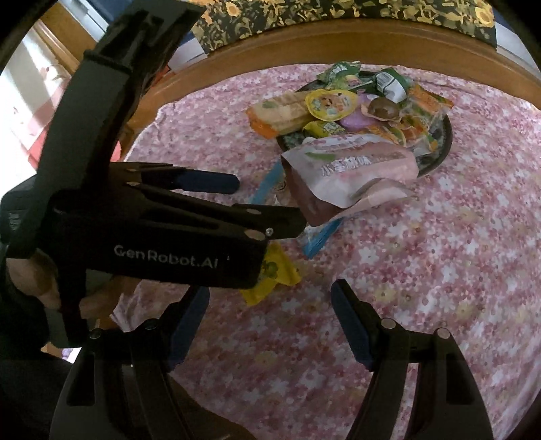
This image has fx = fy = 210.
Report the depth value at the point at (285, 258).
The camera is 13.3 cm from the point at (285, 258).
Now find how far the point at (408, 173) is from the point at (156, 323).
About 14.0 cm, straight-line.
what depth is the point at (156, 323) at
7.0 cm.
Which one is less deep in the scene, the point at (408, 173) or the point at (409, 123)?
The point at (408, 173), I think.
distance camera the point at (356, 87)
16.2 cm.
